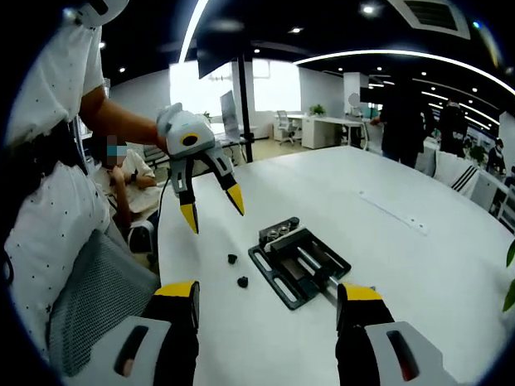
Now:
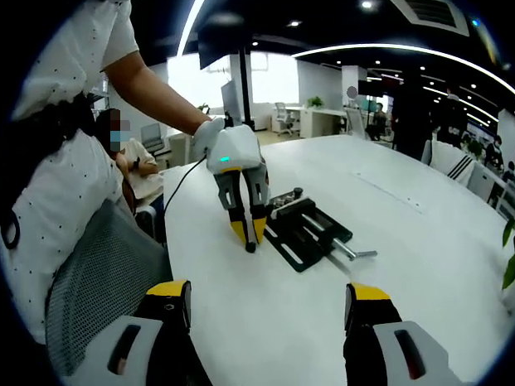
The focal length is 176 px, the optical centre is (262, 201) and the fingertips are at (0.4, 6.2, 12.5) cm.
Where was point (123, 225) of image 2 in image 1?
[112, 256]
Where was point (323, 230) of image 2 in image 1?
[320, 267]
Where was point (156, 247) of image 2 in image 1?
[148, 276]
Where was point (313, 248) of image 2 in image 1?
[308, 286]
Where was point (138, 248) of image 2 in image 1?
[129, 279]
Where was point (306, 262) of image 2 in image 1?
[300, 299]
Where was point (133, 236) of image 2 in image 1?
[124, 267]
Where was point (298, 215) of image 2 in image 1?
[293, 249]
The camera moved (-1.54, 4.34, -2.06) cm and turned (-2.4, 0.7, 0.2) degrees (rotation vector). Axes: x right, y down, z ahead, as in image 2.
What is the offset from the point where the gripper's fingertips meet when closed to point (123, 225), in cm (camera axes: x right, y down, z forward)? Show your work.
Same point in image 1: (112, 256)
Lens distortion: too large to triangulate
Depth by eye ≈ 22.6 cm
Right of the camera ≈ -23.5 cm
Down from the camera ≈ 4.1 cm
From the fingertips = (right, down, depth) - fingertips = (-23.5, 4.1, 22.6) - (0.4, 6.2, 12.5) = (-23.9, -2.1, 10.1) cm
Between the fingers? no
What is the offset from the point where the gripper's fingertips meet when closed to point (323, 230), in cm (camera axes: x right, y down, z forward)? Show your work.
Same point in image 1: (320, 267)
Lens distortion: too large to triangulate
Depth by eye ≈ 27.8 cm
Right of the camera ≈ 10.2 cm
Down from the camera ≈ 4.9 cm
From the fingertips = (right, down, depth) - fingertips = (10.2, 4.9, 27.8) - (0.4, 6.2, 12.5) = (9.8, -1.3, 15.3) cm
Between the fingers? no
